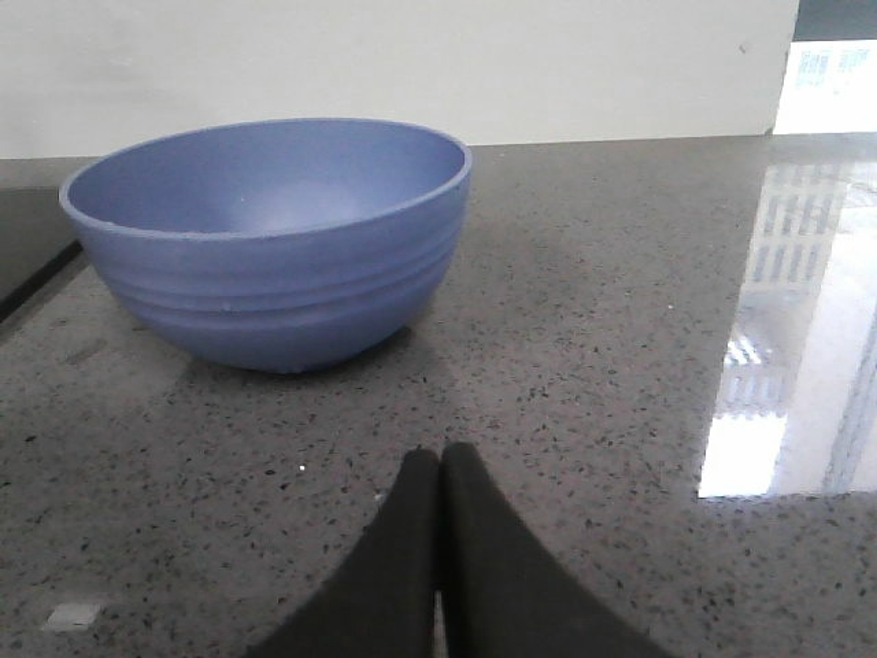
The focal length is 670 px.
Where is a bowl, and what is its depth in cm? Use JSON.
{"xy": [267, 240], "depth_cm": 19.2}
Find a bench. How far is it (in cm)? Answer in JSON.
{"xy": [617, 344], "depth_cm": 27.3}
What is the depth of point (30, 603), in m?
0.173
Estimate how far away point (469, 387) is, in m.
0.249
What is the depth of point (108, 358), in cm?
27.6
